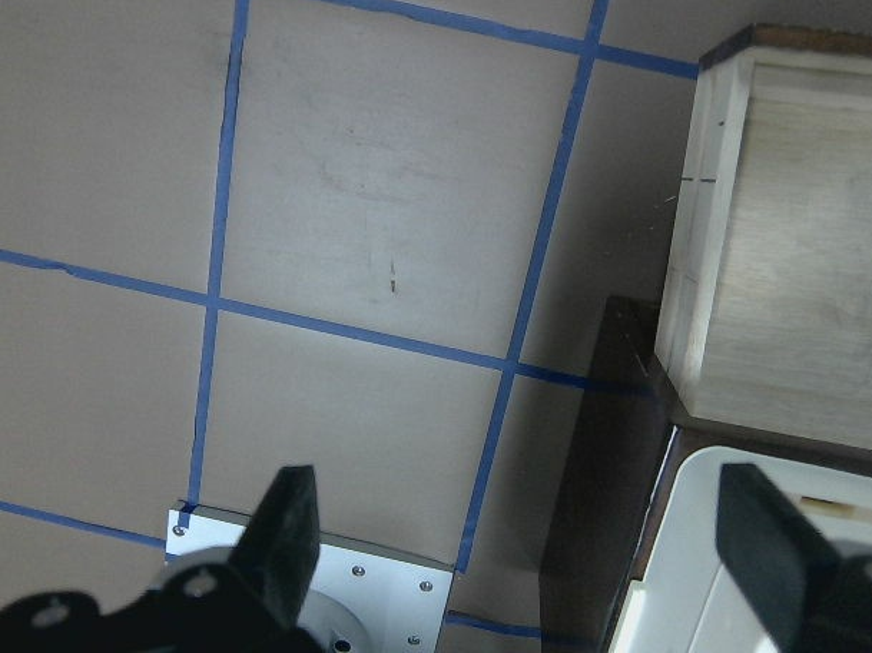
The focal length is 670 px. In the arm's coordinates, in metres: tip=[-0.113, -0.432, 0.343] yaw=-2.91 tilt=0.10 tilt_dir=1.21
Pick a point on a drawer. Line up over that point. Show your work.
Drawer: at (816, 224)
Going straight down, the gripper lands at: (521, 225)
Gap right in the picture ≈ 0.157 m
Gap up in the picture ≈ 0.021 m
Picture right, in the arm's axes = (cos(yaw), sin(yaw)) = (cos(-2.91), sin(-2.91)) = (-0.973, -0.230)
Picture up, in the arm's axes = (-sin(yaw), cos(yaw)) = (0.230, -0.973)
Move = gap right × picture right + gap up × picture up = 0.157 × (-0.973, -0.230) + 0.021 × (0.230, -0.973) = (-0.148, -0.057) m
Target = tip + move = (-0.113, -0.432) + (-0.148, -0.057) = (-0.261, -0.489) m
Distance to move = √((-0.148)² + (-0.057)²) = 0.159 m
Lined up before the move (within 0.02 m)? 0.159 ≥ 0.02, so no
